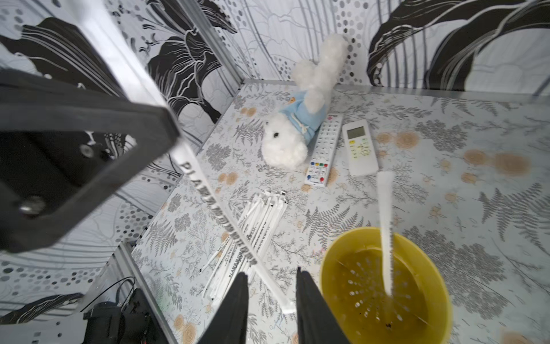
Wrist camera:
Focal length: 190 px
[request] Estimate how far from the lens point (194, 207) is. Use cm. Round it. Leave out the unit.
[reply] 59
[request] Which has the larger depth value, point (293, 154) or point (63, 86)?
[reply] point (293, 154)
[request] Tell me: point (115, 239) or point (373, 98), which is nearer the camera?
[reply] point (373, 98)
